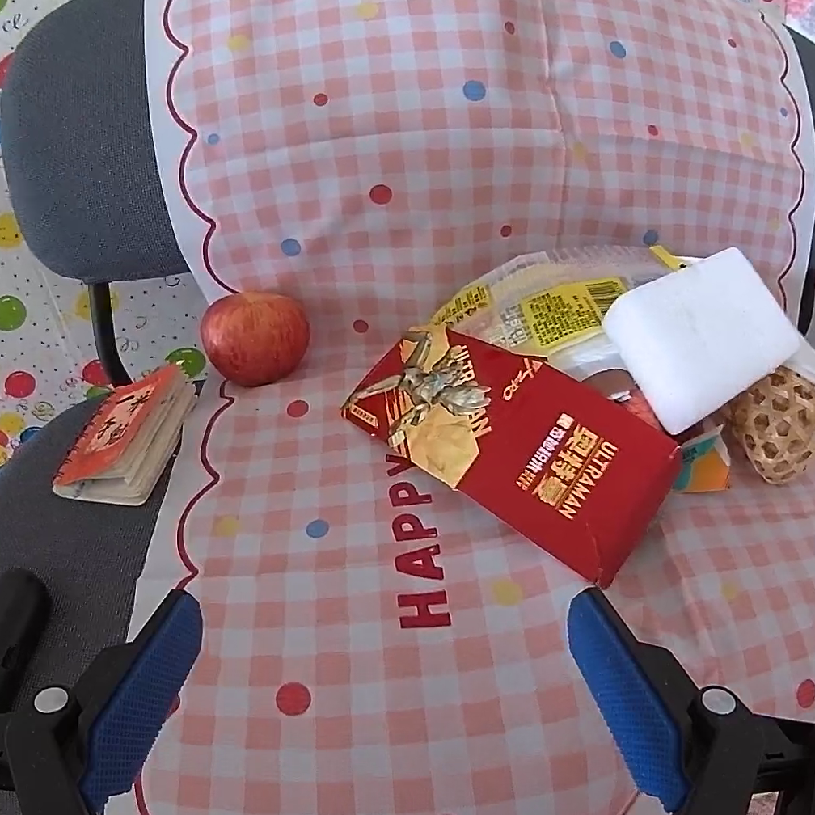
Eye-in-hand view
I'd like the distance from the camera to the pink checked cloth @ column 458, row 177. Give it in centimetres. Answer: About 29.7 cm from the camera.
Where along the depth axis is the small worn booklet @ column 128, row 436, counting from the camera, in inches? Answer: Its depth is about 11.0 in.
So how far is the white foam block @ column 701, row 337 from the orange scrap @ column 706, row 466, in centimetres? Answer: That's roughly 8.3 cm.
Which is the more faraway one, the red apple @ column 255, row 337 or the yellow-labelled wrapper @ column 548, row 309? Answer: The red apple is the more distant one.
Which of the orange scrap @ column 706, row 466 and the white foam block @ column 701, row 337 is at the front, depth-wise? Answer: The white foam block is nearer.
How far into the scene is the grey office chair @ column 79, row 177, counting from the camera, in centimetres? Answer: The grey office chair @ column 79, row 177 sits about 28.3 cm away.
